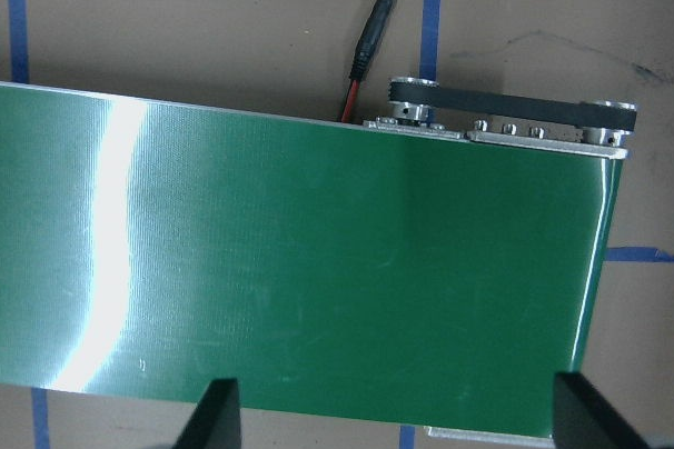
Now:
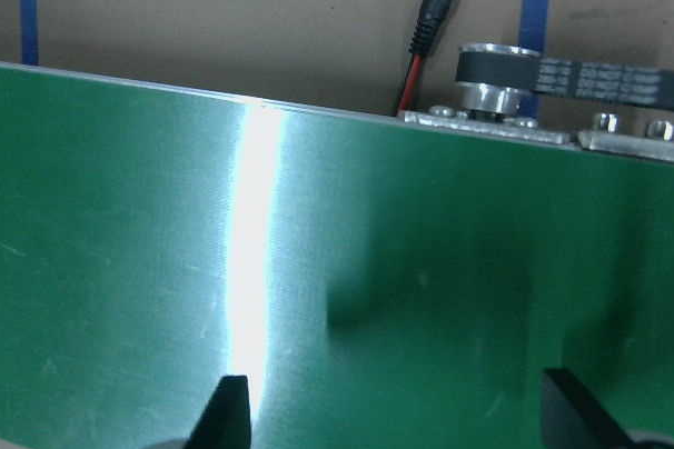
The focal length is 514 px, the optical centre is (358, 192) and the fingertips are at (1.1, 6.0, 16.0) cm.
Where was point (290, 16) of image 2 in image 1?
[258, 49]
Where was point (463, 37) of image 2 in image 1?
[383, 68]
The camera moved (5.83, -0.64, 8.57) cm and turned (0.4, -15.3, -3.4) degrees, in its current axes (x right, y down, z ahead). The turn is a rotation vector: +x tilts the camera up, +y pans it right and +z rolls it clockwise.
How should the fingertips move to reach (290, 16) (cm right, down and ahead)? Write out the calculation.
In image 1: (258, 49)
Lens distortion: small
Corrected for the turn = (258, 49) rotated by (-0.4, 15.3, 3.4) degrees = (405, 53)
Parallax in x = 405 − 290 = 115 px
Pixels from centre = 405 − 358 = 47 px
Depth = (focal length × move right − pixels from centre × move ahead) / parallax = (514 × 5.83 − 47 × 8.57) / 115 = (2996.62 − 402.79) / 115 = 2593.83 / 115 = 22.6 cm
Right of the camera = (x − centre x) × depth / focal length = (290 − 358) × 22.6 / 514 = -3.0 cm
Down from the camera = (y − centre y) × depth / focal length = (16 − 192) × 22.6 / 514 = -7.7 cm
Offset = (right, down, depth) − fingertips = (-3.0, -7.7, 22.6) − (1.1, 6.0, 16.0) = (-4.1, -13.7, 6.6) cm
If I closed now, would that point be between the fingertips? no
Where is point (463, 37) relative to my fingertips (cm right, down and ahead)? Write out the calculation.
In image 1: (383, 68)
Lens distortion: small
Corrected for the turn = (383, 68) rotated by (-0.4, 15.3, 3.4) degrees = (533, 71)
Parallax in x = 533 − 463 = 70 px
Pixels from centre = 533 − 358 = 175 px
Depth = (focal length × move right − pixels from centre × move ahead) / parallax = (514 × 5.83 − 175 × 8.57) / 70 = (2996.62 − 1499.75) / 70 = 1496.87 / 70 = 21.4 cm
Right of the camera = (x − centre x) × depth / focal length = (463 − 358) × 21.4 / 514 = 4.4 cm
Down from the camera = (y − centre y) × depth / focal length = (37 − 192) × 21.4 / 514 = -6.5 cm
Offset = (right, down, depth) − fingertips = (4.4, -6.5, 21.4) − (1.1, 6.0, 16.0) = (3.3, -12.5, 5.4) cm
If I closed now, would that point be between the fingertips? no
